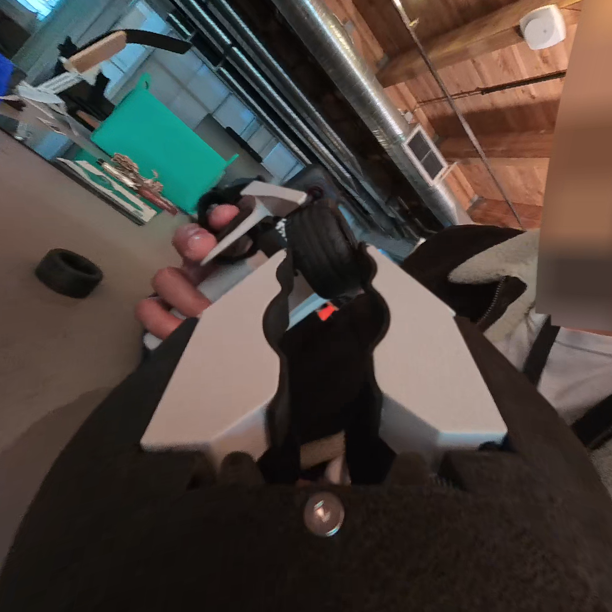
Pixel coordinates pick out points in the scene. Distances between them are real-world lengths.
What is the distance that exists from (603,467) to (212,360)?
0.245 metres

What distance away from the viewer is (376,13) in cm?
333.6

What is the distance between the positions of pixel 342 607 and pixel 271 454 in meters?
0.243

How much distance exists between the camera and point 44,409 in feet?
0.644

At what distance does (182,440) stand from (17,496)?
0.138 m

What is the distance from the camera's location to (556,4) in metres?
1.847

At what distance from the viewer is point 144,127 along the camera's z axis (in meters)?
1.187

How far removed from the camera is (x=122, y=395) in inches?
3.03

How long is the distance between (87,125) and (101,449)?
113.84 inches

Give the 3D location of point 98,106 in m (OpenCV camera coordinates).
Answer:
(-2.158, -2.117, 3.545)

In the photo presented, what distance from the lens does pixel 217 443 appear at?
0.220ft

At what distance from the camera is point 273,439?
77mm

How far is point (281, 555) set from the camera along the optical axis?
4.9 cm

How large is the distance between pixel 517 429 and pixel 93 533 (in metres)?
0.074

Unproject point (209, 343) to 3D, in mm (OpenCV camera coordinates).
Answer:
(-24, 9, 88)

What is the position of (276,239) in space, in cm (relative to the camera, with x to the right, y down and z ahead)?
(-2.1, -5.2, 25.3)

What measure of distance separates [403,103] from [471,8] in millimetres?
1572

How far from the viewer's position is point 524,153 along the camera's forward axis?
308.8 centimetres
